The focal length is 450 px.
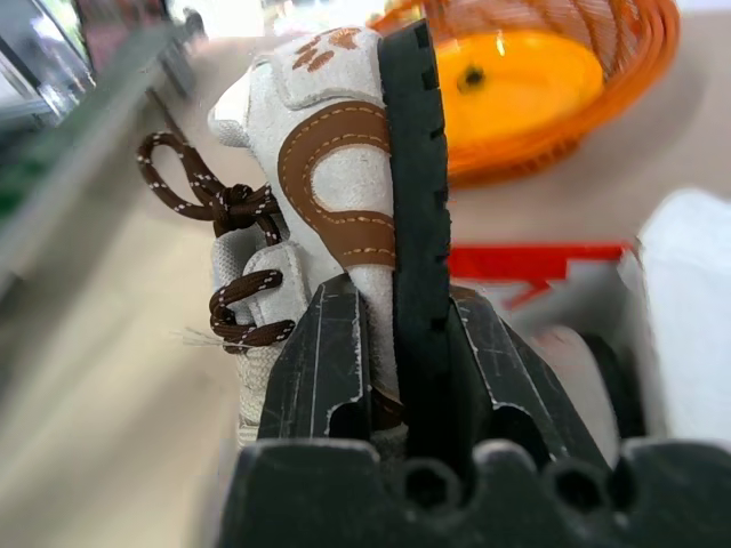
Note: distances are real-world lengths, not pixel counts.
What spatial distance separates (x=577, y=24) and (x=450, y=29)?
0.114m

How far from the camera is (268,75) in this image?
0.351ft

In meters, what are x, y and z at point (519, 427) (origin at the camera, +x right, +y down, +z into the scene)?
(0.022, 0.022, 0.063)

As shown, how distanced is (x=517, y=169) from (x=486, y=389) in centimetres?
27.6

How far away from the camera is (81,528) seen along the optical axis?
0.804 feet

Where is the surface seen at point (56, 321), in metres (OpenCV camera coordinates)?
(-0.247, 0.040, 0.363)

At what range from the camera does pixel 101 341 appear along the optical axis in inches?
13.25

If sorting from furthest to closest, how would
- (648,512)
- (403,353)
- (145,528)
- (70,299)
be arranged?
(70,299)
(145,528)
(403,353)
(648,512)

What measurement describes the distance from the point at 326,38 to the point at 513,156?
19.0 centimetres

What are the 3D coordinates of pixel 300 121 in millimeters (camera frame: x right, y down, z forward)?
(-13, -33, 99)

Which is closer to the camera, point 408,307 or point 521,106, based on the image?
point 408,307

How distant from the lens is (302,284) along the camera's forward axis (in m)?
0.104

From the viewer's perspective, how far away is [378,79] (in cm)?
9.7

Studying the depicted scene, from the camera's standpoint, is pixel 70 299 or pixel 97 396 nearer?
pixel 97 396

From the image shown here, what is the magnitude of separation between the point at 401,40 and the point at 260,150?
0.040 m

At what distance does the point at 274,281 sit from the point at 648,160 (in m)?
0.286

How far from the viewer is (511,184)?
0.313 meters

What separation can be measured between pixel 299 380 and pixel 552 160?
30.2cm

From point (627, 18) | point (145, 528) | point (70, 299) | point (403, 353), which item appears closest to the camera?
point (403, 353)

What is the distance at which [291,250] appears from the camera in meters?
0.105

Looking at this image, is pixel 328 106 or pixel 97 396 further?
pixel 97 396

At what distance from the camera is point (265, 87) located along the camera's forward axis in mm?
107

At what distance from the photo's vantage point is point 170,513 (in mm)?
237
